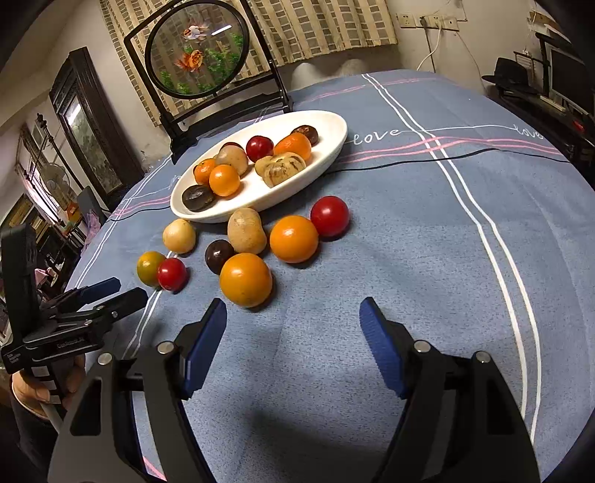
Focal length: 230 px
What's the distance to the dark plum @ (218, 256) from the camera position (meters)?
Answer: 0.181 meters
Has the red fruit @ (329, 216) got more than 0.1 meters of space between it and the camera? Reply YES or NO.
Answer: YES
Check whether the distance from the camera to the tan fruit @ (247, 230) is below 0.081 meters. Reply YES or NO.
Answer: NO
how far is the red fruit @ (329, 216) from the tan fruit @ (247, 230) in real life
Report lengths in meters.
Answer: 0.065 meters
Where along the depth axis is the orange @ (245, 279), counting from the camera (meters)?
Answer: 0.141 meters
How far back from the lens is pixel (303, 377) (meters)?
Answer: 0.114 meters
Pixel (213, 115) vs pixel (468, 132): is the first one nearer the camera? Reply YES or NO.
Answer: NO
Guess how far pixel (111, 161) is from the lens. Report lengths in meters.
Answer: 1.170 meters
